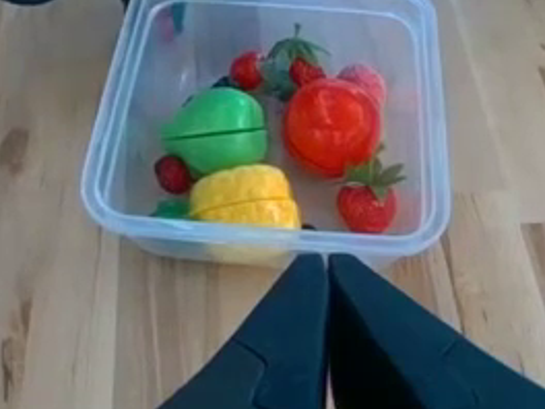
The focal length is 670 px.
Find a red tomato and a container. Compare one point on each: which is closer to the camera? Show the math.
Red tomato: pixel (331, 116), depth ≈ 36.1 cm
Container: pixel (203, 13), depth ≈ 39.9 cm
Comparison: 36.1 < 39.9
Closer to the camera: red tomato
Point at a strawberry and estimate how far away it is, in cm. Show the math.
Pixel: (368, 199)
Opposite edges: (340, 189), (397, 200)
Span in pixels = √((397 - 340)² + (200 - 189)²) = 58 px
Physical span ≈ 3.1 cm
Distance from the camera = focal length · physical span / span in pixels = 670 · 3.1 / 58 = 35.8 cm
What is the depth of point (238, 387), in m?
0.064
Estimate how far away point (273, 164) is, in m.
0.391
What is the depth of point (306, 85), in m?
0.378
